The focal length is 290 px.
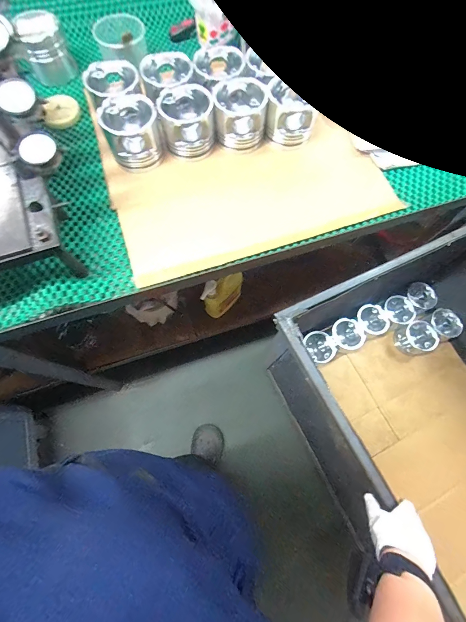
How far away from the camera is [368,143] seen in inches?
26.30

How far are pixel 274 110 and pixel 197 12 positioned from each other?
0.366 metres

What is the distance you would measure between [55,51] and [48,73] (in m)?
0.053

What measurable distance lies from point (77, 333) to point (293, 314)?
0.673 meters

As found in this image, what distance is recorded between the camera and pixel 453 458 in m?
1.069

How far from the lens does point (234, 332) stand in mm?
1343

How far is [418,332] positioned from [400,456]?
478 millimetres

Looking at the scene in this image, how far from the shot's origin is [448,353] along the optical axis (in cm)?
117.3

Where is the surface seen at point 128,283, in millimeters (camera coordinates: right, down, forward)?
(-206, -54, 563)

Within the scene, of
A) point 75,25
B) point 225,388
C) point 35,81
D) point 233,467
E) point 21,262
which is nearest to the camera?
point 21,262

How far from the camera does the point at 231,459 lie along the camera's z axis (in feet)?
3.901

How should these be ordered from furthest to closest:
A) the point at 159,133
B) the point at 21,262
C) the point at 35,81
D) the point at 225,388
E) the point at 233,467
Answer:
the point at 225,388
the point at 233,467
the point at 35,81
the point at 159,133
the point at 21,262

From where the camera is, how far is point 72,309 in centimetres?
53.5

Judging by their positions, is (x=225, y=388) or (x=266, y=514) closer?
(x=266, y=514)

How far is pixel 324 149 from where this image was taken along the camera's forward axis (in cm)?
70.1

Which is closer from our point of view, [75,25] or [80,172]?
[80,172]

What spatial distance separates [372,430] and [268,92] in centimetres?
112.2

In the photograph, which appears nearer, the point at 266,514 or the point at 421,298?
the point at 266,514

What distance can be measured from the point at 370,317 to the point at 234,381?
63.8 cm

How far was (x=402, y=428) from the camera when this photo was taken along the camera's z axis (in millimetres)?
1089

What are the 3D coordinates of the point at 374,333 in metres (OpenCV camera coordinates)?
(0.558, 0.087, 1.125)

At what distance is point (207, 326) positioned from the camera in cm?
106.7

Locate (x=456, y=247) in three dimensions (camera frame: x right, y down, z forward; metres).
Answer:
(0.805, -0.227, 1.030)
